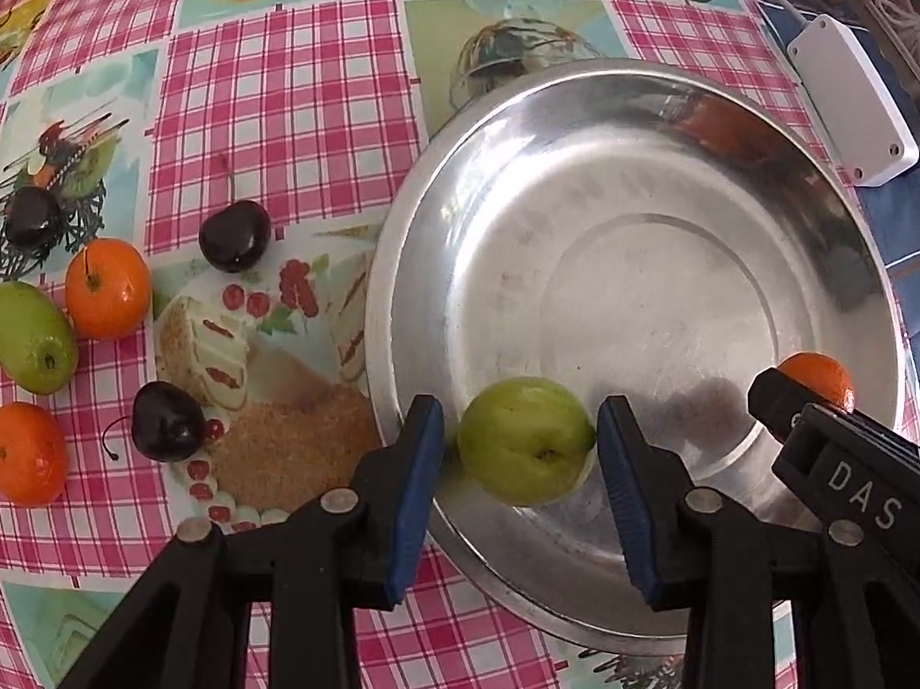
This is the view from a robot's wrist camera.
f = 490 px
> Is the green apple too wide for gripper fingers that max out at 20 millimeters?
Yep
> Should the green apple go down or up in the frame in order to reach the steel bowl seen at 439,183?
Up
